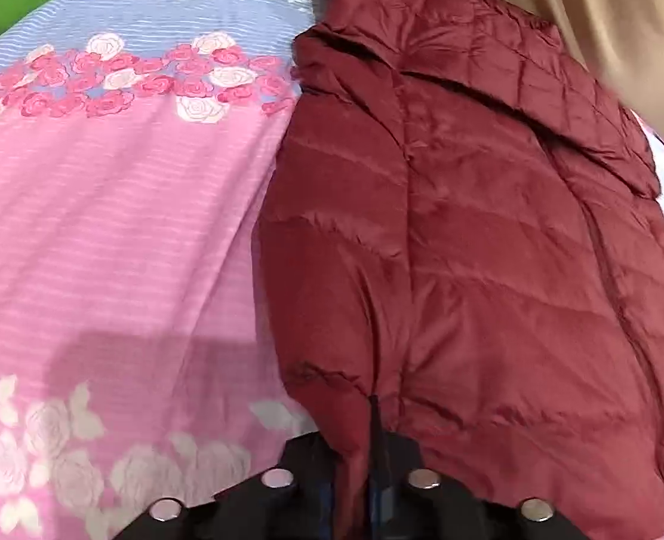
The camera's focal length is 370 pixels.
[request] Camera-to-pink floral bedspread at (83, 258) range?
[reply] 139 millimetres, roughly.
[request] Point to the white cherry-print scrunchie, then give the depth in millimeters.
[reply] I can't answer that: there isn't a white cherry-print scrunchie in the photo.
